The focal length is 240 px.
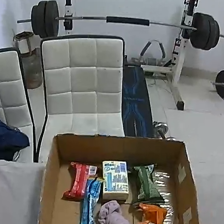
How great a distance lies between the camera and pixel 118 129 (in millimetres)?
1141

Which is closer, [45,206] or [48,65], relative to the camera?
[45,206]

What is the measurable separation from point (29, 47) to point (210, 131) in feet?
5.230

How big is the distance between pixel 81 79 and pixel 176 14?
1326mm

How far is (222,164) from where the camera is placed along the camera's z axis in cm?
159.0

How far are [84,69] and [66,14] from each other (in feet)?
2.786

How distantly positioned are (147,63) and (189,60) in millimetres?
455

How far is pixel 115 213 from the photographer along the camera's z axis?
18.68 inches

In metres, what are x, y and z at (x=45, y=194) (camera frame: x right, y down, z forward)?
(-0.137, 0.171, 0.462)

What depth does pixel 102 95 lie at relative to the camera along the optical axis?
3.806 feet

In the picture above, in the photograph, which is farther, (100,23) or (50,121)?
(100,23)

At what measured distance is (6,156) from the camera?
93.0 centimetres

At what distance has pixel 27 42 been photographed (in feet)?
5.795

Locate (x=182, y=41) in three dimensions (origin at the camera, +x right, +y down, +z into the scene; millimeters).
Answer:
(592, -604, 1881)

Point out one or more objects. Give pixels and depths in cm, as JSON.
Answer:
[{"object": "long blue packet", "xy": [88, 206], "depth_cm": 49.2}, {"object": "pale yellow sponge pack", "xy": [114, 180], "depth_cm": 53.4}, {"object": "green packet", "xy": [145, 184], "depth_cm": 52.3}, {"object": "orange packet", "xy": [150, 219], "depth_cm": 47.9}, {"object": "red packet", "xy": [80, 181], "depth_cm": 53.9}, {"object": "open cardboard box", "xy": [185, 183], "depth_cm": 51.0}]

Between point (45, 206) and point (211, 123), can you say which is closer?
point (45, 206)

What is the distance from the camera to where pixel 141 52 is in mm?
2148

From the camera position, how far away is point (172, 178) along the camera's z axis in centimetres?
58.5
